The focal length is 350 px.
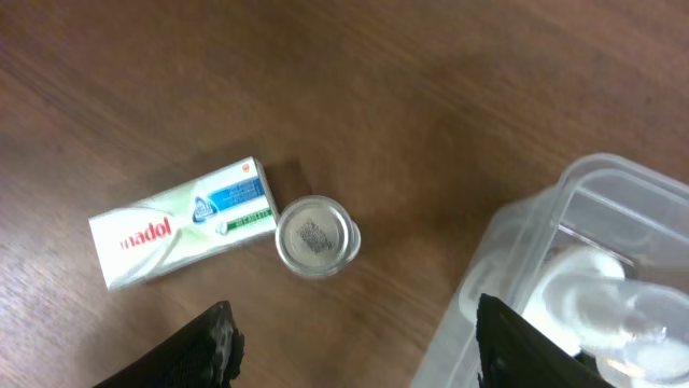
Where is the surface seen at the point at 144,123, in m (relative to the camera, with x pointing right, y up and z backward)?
(-0.154, 0.055, -0.272)

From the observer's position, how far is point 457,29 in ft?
0.899

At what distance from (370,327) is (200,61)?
24.2cm

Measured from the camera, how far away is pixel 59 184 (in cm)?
26.8

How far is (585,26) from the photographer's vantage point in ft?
0.888

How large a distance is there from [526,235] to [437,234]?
0.067 meters

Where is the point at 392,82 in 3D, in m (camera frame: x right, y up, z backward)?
(0.039, 0.086, -0.270)

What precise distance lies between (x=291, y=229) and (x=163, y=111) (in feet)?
0.686

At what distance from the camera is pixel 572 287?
13.9cm

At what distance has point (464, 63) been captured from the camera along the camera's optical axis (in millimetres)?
270

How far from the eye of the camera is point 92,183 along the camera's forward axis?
26.7 cm

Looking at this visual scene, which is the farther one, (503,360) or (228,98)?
(228,98)

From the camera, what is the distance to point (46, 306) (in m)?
0.256

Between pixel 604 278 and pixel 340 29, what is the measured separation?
240 millimetres

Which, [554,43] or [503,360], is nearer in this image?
[503,360]

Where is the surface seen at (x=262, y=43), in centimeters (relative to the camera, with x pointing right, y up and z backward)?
(-6.3, 11.9, -27.8)

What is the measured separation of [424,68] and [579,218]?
0.155 metres

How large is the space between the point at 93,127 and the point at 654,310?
349mm

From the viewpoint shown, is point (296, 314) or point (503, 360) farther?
point (296, 314)

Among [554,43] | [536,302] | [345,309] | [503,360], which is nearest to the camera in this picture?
[503,360]

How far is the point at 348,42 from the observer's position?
275mm

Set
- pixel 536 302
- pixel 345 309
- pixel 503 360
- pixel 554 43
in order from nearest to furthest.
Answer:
pixel 503 360 < pixel 536 302 < pixel 345 309 < pixel 554 43

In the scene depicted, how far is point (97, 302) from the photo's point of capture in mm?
255
